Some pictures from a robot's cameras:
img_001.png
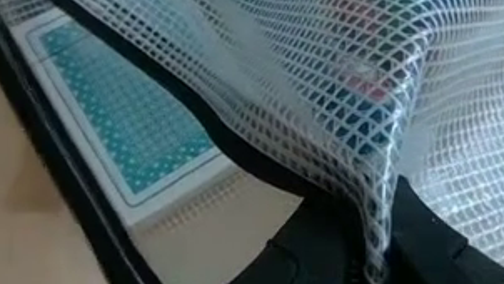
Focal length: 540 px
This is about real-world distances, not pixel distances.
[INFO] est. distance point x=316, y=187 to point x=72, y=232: 15 cm
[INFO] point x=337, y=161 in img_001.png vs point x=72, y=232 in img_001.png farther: point x=72, y=232 in img_001.png
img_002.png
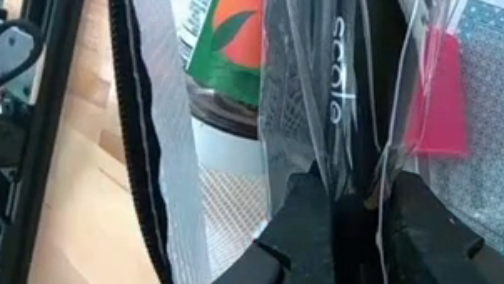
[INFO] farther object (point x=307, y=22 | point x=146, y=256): point x=146, y=256
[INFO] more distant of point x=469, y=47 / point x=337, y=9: point x=469, y=47
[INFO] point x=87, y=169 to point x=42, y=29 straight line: 12 cm
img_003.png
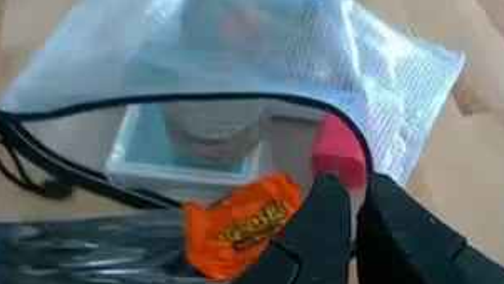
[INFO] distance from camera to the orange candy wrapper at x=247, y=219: 32 cm
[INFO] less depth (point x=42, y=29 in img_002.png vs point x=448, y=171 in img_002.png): point x=448, y=171 in img_002.png
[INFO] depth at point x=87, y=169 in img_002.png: 43 cm
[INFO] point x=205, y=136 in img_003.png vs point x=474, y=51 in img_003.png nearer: point x=205, y=136 in img_003.png
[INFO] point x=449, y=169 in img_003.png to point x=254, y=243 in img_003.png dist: 14 cm
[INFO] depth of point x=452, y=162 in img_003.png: 35 cm
